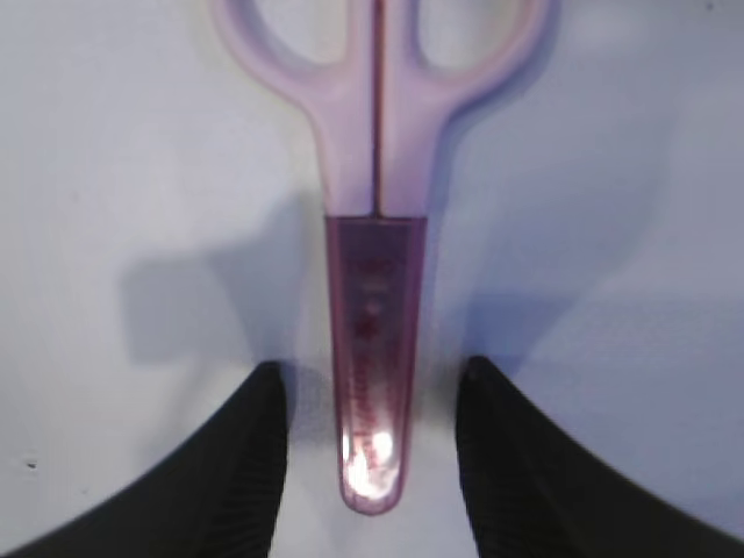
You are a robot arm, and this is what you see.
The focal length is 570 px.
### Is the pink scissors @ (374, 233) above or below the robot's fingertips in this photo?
Above.

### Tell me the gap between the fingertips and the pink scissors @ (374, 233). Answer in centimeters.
3.5 centimeters.

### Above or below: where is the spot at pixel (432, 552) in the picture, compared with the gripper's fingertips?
Below.

